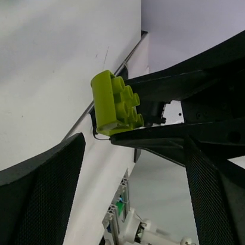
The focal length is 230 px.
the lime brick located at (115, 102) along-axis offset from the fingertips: 0.016 m.
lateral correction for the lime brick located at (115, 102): Left.
